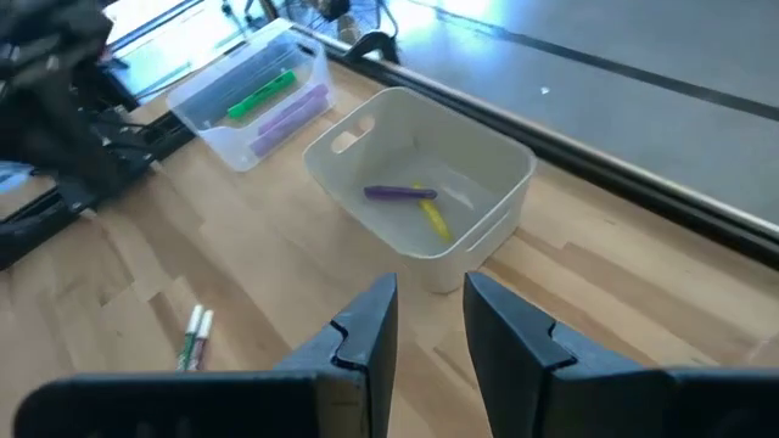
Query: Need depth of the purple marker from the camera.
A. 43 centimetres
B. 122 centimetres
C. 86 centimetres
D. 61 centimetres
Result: A
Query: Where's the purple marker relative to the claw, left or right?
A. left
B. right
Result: A
